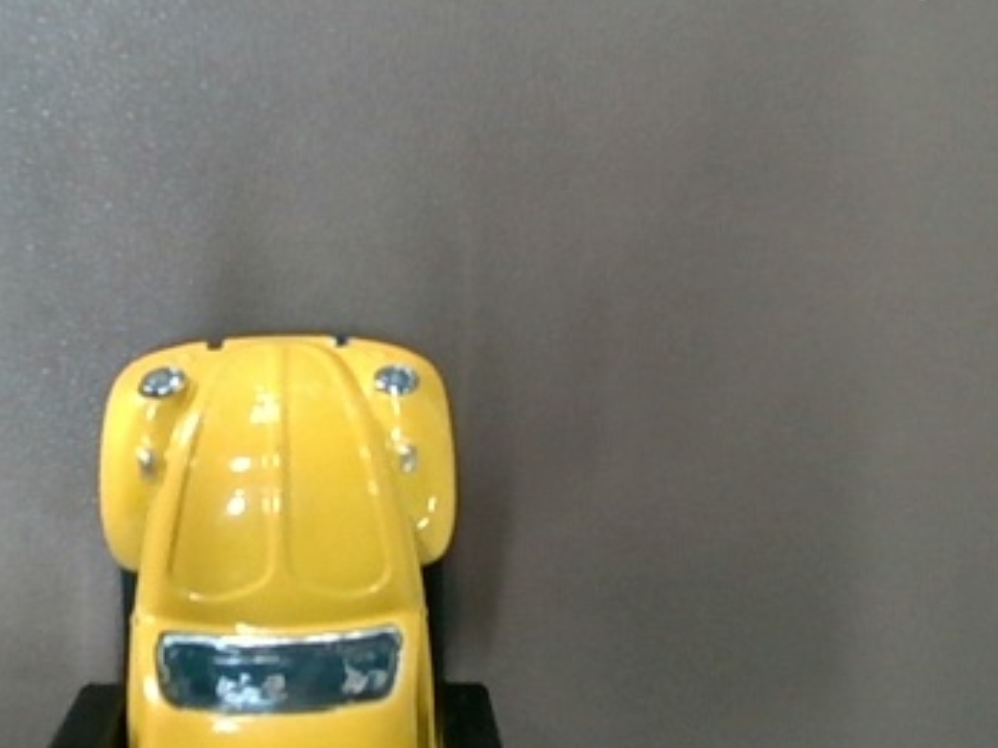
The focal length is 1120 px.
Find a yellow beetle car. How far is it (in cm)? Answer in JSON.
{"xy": [274, 467], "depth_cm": 14.0}
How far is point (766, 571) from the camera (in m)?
0.173
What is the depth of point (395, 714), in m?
0.138
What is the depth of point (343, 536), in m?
0.140
